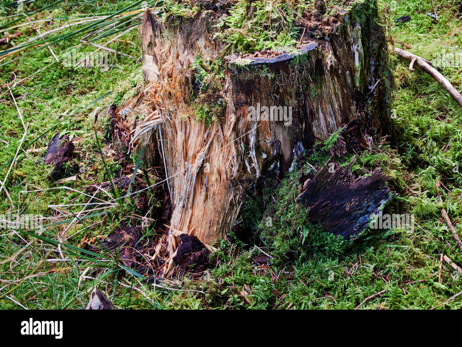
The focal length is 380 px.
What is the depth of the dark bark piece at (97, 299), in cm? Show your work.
Opposite edges: (84, 307), (115, 307)
True size: about 15.1 cm
Size in pixels = 115 - 84 = 31 px
Depth = focal length * true size / size in pixels = 380 * 15.1 / 31 = 185.1 cm
